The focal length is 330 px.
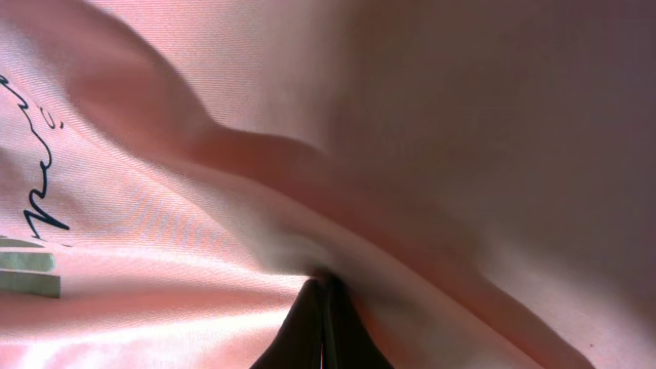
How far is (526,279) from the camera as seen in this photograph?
7.9 cm

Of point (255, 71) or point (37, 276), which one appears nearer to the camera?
point (255, 71)

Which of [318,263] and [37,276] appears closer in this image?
[318,263]

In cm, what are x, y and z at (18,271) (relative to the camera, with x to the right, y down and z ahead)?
(-10.8, 3.1, 11.6)

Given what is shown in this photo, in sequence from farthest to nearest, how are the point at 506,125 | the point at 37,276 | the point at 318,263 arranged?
the point at 37,276 > the point at 318,263 > the point at 506,125

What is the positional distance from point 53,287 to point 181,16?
0.346 feet

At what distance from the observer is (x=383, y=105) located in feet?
0.248

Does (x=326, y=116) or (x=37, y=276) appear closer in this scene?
(x=326, y=116)

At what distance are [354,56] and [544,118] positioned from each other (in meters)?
0.042

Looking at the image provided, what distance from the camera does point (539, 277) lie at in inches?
3.07

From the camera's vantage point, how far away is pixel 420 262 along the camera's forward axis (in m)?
0.085

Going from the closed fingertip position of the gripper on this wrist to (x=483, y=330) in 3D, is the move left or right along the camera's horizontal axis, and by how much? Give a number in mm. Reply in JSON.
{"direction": "right", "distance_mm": 42}

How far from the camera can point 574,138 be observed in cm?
6.9

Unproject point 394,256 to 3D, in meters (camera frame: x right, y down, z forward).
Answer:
(0.018, 0.019, 0.086)

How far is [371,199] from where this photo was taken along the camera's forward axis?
0.268ft

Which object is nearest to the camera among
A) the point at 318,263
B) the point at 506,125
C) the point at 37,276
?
the point at 506,125

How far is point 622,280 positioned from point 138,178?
0.126m

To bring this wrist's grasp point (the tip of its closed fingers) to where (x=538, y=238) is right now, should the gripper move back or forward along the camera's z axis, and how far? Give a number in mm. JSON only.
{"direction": "back", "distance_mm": 19}

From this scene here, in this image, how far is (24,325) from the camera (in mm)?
125

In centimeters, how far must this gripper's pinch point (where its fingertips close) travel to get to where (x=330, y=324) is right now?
2.7

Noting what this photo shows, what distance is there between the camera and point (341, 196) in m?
0.084

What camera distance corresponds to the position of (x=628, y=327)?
7.5cm

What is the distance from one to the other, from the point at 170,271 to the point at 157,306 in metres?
0.018

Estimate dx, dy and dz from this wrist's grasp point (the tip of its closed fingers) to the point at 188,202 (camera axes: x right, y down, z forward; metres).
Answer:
(-0.040, -0.029, 0.002)

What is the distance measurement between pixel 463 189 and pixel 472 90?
2.2 cm

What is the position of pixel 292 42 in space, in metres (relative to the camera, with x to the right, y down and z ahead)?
(-0.007, -0.032, 0.076)

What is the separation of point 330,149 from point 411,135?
0.063 feet
